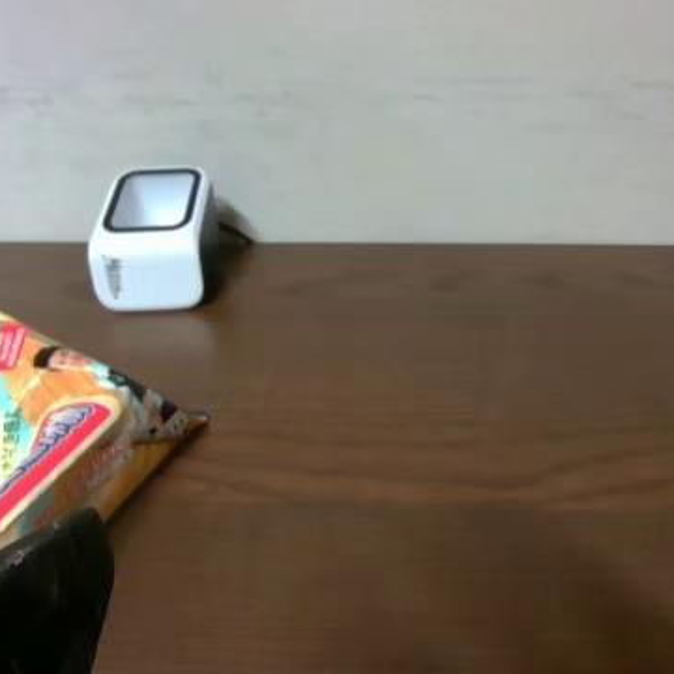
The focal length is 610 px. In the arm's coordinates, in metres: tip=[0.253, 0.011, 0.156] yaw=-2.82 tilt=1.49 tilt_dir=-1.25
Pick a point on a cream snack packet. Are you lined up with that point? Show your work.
Cream snack packet: at (66, 431)
Going straight down, the gripper lands: below the image
Offset right in the image ≈ -0.164 m
Offset up in the image ≈ 0.158 m
Image right, in the arm's axes = (cos(yaw), sin(yaw)) = (cos(-2.82), sin(-2.82)) = (-0.949, -0.316)
Image up, in the arm's axes = (-sin(yaw), cos(yaw)) = (0.316, -0.949)
Move = offset right × image right + offset up × image up = -0.164 × (-0.949, -0.316) + 0.158 × (0.316, -0.949) = (0.206, -0.098) m
Target = tip + move = (0.253, 0.011) + (0.206, -0.098) = (0.459, -0.087) m
Distance to move = √(0.206² + (-0.098)²) = 0.228 m
Lined up (within 0.02 m)? 0.228 ≥ 0.02, so no
